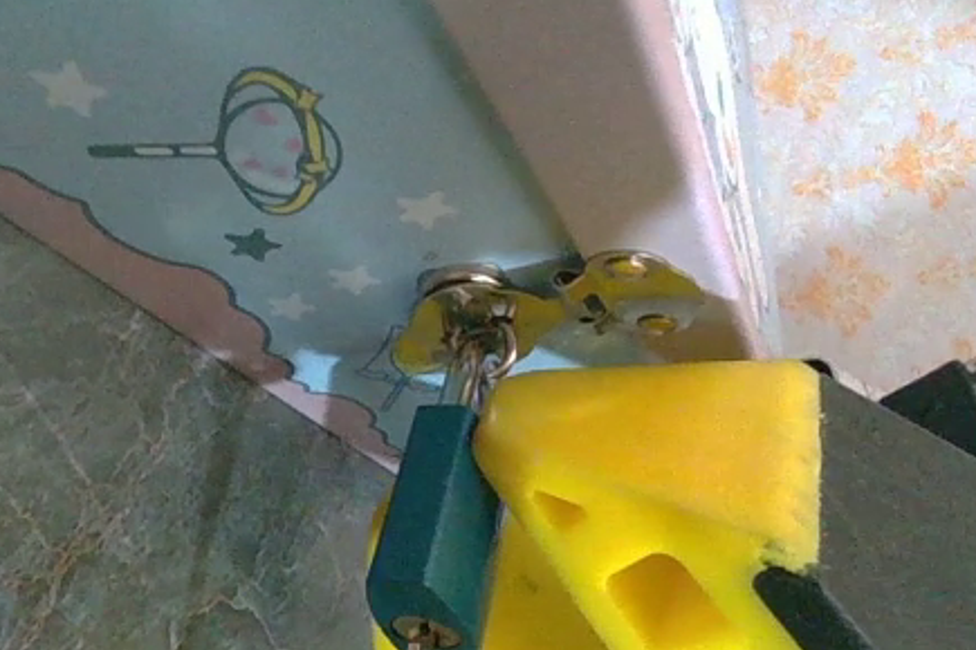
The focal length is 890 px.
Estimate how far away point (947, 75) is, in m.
0.539
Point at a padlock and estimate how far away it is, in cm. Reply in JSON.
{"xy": [427, 581], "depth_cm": 9.2}
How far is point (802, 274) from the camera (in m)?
0.584
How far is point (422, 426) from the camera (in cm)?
10.5
